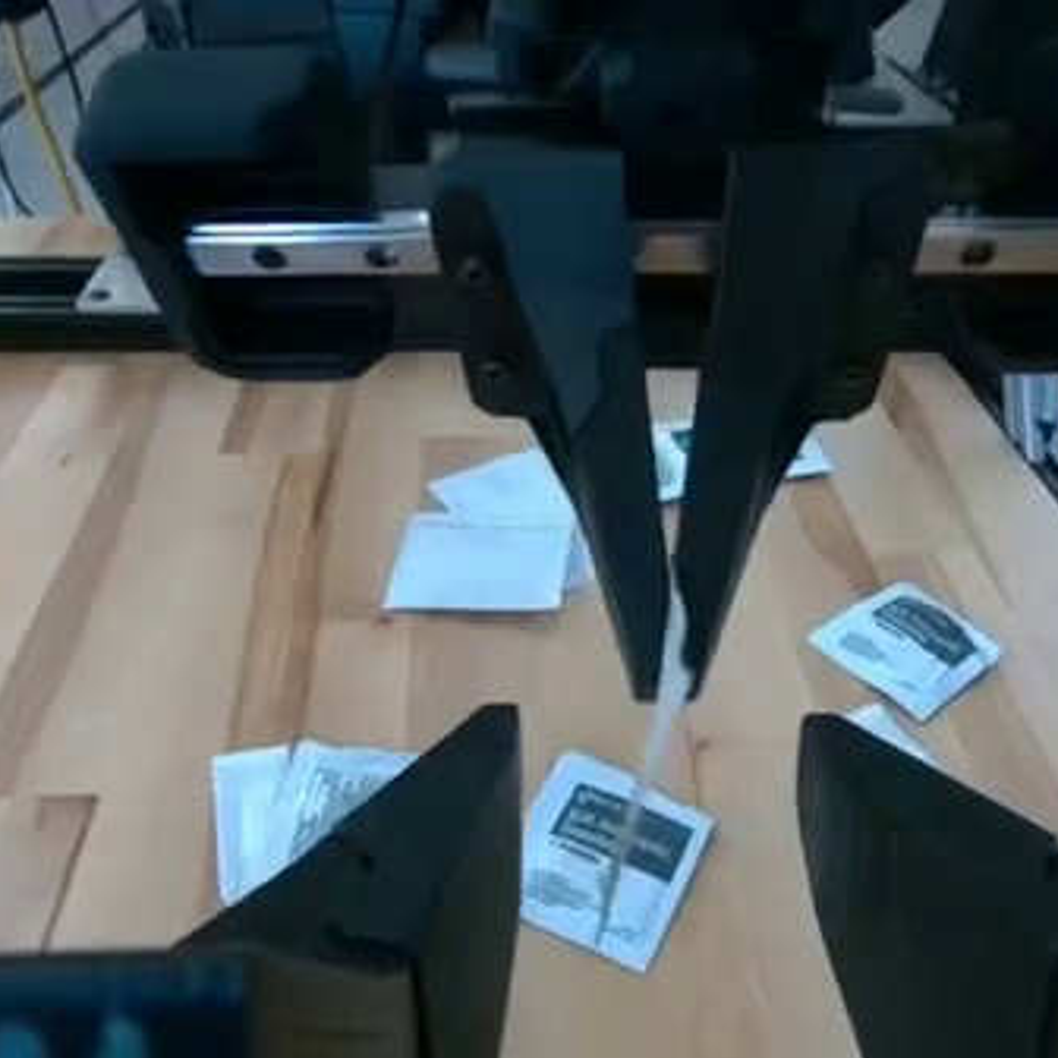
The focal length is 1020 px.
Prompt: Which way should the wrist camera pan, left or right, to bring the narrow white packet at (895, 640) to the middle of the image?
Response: right

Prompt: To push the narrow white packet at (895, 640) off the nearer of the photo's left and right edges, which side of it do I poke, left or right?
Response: left

